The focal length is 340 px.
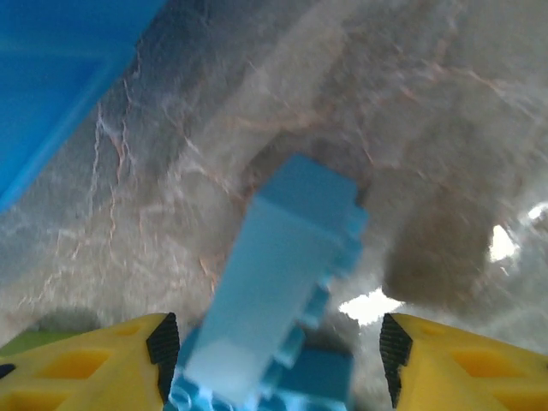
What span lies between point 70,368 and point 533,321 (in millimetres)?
114

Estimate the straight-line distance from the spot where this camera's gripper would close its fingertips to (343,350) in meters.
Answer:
0.03

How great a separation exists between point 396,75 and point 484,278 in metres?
0.06

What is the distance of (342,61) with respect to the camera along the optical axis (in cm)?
7.9

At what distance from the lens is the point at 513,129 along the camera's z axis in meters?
0.07

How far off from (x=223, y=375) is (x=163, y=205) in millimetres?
57

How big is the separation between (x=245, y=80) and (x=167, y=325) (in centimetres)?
6.7

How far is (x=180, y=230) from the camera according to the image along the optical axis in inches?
4.54

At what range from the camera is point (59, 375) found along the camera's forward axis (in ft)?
0.22

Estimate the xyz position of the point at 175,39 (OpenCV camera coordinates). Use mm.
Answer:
(-28, -44, 89)

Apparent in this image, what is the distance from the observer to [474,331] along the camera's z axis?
0.10 m

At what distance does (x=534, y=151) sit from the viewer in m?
0.07

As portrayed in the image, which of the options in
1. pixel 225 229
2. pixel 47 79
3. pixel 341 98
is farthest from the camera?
pixel 225 229

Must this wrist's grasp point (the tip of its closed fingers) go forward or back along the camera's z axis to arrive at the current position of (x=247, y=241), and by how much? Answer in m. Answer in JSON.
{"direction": "back", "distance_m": 0.024}

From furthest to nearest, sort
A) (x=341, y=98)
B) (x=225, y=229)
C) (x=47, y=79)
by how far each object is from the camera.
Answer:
(x=225, y=229) > (x=341, y=98) > (x=47, y=79)

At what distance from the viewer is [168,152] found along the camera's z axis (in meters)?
0.10

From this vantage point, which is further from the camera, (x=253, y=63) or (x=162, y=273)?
(x=162, y=273)

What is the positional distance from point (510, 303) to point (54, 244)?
0.17 m

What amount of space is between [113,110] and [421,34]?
0.09 metres

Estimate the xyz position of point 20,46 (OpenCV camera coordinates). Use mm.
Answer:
(-39, -24, 50)

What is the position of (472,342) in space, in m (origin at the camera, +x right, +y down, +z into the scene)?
(0.042, 0.030, 0.072)

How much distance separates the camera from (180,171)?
10.6 cm

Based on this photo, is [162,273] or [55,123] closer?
[55,123]

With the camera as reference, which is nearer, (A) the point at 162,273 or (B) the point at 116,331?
(B) the point at 116,331

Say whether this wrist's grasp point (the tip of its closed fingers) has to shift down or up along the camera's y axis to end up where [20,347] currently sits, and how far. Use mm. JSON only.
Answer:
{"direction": "down", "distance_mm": 36}

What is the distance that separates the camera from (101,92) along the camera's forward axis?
7.6cm

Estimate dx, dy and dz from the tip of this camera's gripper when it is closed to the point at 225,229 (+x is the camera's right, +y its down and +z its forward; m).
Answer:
(-0.017, -0.027, 0.015)
